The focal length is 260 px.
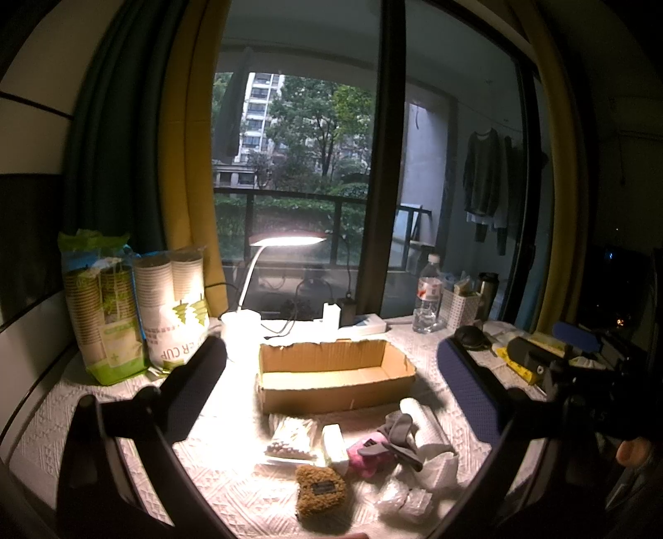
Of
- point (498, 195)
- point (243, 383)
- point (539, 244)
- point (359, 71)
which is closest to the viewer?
point (243, 383)

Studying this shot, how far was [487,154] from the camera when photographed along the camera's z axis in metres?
1.400

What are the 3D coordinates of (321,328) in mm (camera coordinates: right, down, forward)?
(-21, 153, 623)

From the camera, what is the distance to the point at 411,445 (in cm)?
27.4

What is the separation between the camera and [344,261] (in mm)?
802

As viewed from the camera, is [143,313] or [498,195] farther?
[498,195]

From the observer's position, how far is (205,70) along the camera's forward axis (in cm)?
37.8

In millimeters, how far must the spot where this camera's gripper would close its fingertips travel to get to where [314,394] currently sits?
261

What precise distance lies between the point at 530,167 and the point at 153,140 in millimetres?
1446

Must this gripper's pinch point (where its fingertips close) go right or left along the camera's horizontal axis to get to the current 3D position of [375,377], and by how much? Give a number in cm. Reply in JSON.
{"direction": "right", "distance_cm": 9.1}

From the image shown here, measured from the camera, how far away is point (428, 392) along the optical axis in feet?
1.405

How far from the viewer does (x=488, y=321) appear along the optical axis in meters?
0.691

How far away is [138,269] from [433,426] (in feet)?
1.704

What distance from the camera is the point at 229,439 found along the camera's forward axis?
0.278m

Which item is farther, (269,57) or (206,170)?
(269,57)

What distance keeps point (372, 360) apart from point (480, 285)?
48.1cm

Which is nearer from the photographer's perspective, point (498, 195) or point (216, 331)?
point (216, 331)

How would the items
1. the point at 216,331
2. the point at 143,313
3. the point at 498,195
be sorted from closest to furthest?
the point at 143,313 < the point at 216,331 < the point at 498,195

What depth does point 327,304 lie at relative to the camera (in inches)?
24.73

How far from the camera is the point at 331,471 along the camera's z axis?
0.226 metres

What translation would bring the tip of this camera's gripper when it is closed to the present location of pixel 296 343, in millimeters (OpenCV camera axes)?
(-61, 105, 324)

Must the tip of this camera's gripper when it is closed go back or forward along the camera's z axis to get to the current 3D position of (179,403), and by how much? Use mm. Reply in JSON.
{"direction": "back", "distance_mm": 66}

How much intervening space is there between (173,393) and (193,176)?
53.2 cm

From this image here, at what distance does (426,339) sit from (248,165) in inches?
27.28

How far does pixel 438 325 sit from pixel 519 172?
137.2cm

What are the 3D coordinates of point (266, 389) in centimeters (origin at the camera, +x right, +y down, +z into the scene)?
(-8.9, 17.0, 32.1)

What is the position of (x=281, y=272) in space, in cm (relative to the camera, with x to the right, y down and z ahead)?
(-14.3, 1.3, 74.4)
